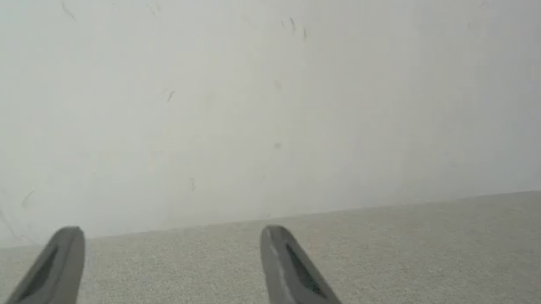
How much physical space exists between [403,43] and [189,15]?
0.310 metres

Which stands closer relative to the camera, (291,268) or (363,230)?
(291,268)

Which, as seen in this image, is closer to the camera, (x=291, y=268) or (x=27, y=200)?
(x=291, y=268)

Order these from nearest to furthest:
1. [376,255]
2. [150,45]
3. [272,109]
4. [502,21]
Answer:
1. [376,255]
2. [150,45]
3. [272,109]
4. [502,21]

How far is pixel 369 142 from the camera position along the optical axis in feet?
2.308

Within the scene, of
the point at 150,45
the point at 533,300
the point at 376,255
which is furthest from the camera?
the point at 150,45

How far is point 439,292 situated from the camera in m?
0.375

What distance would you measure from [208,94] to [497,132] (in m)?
0.492

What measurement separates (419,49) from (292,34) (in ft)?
0.652

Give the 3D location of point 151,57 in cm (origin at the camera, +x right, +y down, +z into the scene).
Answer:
(-14.9, -12.0, 54.1)

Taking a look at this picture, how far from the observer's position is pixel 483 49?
721 mm

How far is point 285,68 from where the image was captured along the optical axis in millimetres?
614

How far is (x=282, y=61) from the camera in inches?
23.96

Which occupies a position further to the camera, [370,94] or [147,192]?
[370,94]

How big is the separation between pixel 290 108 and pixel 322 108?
1.99 inches

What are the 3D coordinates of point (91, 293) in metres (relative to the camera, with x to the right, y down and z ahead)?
(-0.146, 0.117, 0.339)

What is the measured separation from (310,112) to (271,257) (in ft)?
1.837

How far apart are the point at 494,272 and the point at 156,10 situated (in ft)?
1.459

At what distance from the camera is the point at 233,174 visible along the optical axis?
63.6 cm

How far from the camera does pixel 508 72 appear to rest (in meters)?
0.754

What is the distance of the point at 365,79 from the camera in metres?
0.664

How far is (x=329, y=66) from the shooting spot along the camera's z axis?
63.6cm

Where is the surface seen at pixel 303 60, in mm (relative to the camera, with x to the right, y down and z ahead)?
(42, -124, 619)
